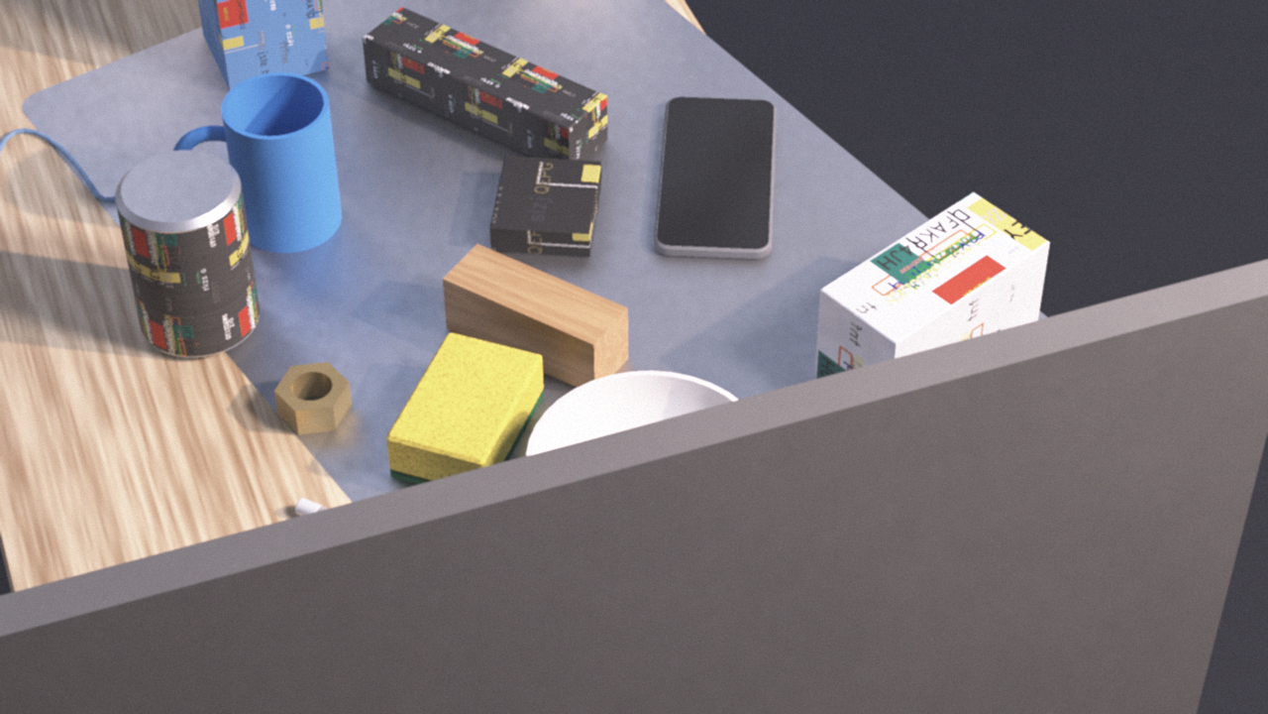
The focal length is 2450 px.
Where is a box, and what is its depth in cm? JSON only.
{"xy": [933, 289], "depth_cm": 143.5}
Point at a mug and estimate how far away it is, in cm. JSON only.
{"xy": [282, 165], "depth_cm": 152.3}
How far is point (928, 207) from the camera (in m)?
2.584
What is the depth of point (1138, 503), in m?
1.124
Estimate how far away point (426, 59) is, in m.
1.654
